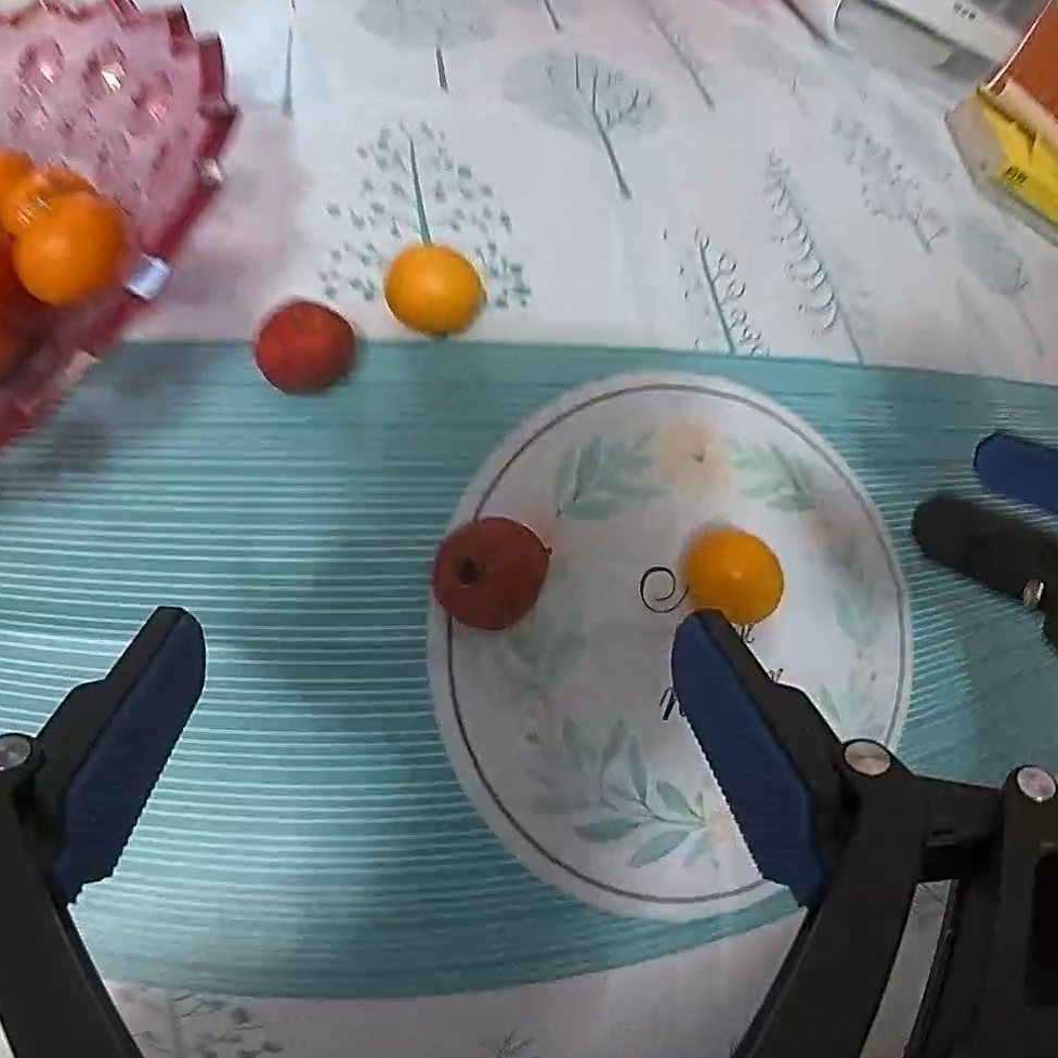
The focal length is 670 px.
Suppose the camera were aimed squarely at the small orange at (69, 250). Which way, right or left, should it pan to center the small red fruit at (304, 348)?
A. left
B. right
B. right
After turning this image 90 degrees to the right, is the pink fruit bowl at (106, 89) in the top or bottom half?
A. bottom
B. top
B. top
If you widened the canvas to add room next to the small red fruit at (304, 348) on the side away from the small orange at (69, 250), which edge would you extend, right or left?
A. right
B. left
A. right
